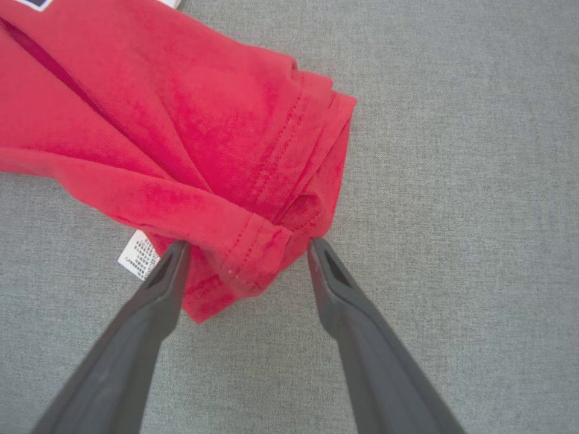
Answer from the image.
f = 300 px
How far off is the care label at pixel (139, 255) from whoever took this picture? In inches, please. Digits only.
6.0
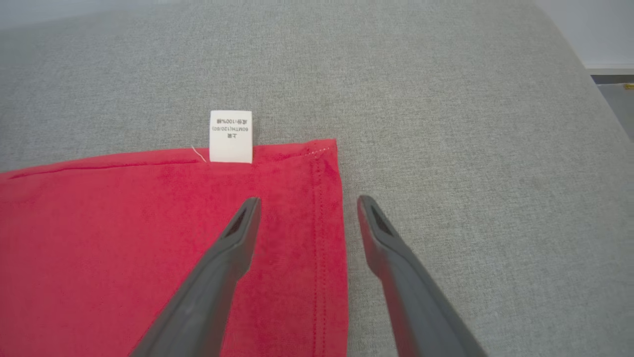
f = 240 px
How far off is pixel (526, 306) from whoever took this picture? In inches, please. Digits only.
5.5
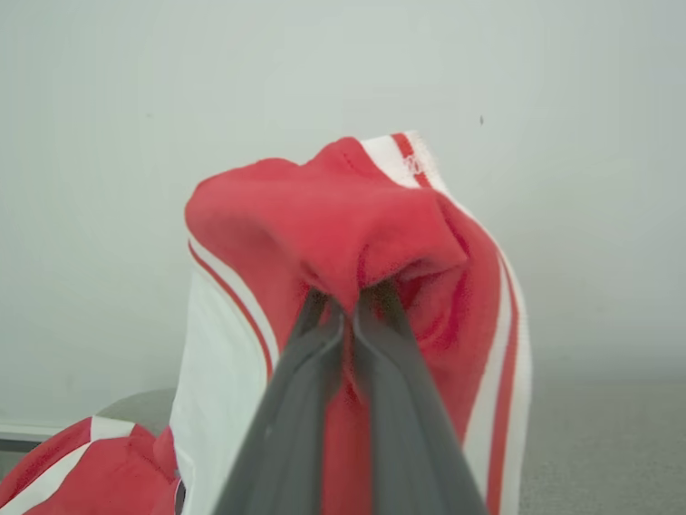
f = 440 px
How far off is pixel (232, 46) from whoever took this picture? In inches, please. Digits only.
18.1
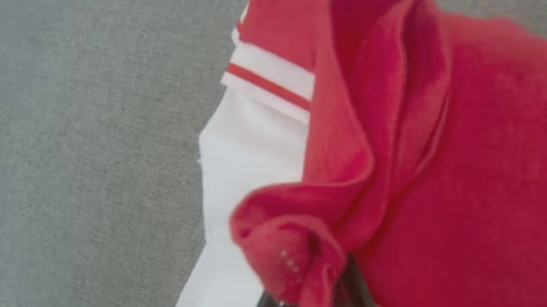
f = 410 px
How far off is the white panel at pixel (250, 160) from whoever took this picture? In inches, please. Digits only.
5.8
